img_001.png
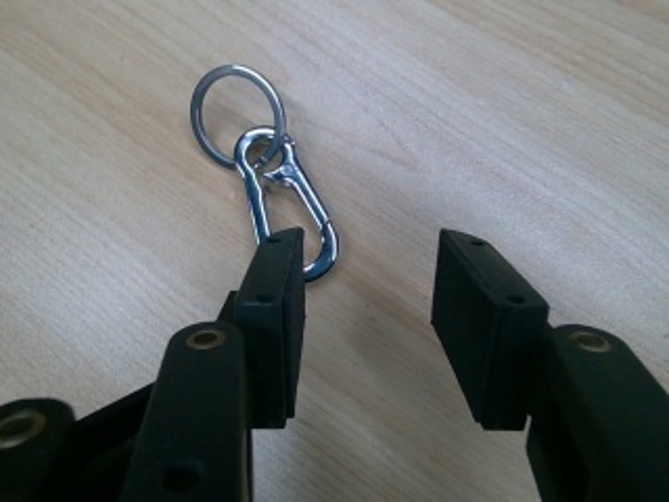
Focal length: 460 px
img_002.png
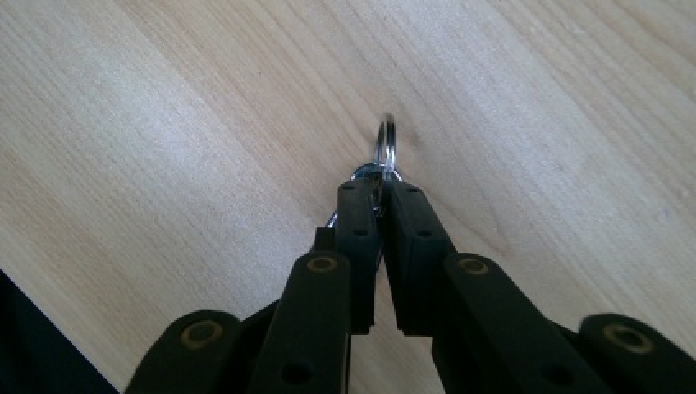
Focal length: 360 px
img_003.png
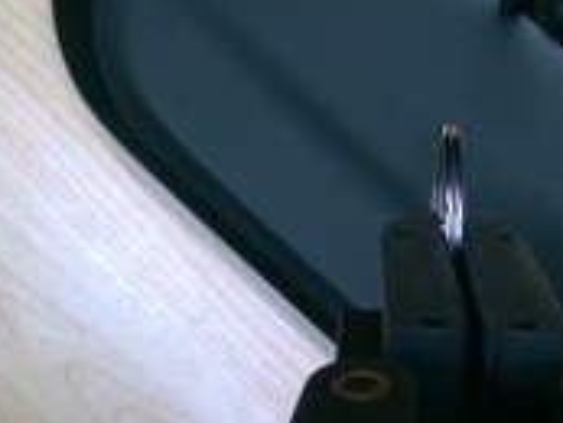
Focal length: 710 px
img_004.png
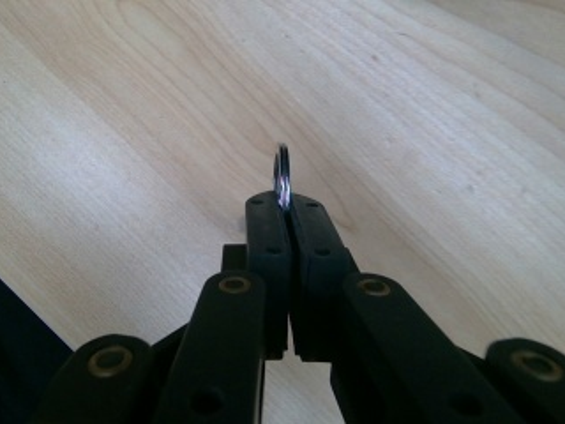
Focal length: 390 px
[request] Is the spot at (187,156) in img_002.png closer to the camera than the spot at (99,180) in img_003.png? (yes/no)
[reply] Yes
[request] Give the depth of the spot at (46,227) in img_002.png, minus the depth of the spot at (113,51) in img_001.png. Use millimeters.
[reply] -29 mm
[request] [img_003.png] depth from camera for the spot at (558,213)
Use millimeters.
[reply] 268 mm
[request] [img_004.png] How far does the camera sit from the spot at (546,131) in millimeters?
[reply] 176 mm
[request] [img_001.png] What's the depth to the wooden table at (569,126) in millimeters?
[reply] 138 mm
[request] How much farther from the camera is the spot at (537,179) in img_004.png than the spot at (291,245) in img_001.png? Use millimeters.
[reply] 83 mm
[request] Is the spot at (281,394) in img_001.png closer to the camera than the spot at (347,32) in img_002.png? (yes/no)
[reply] Yes
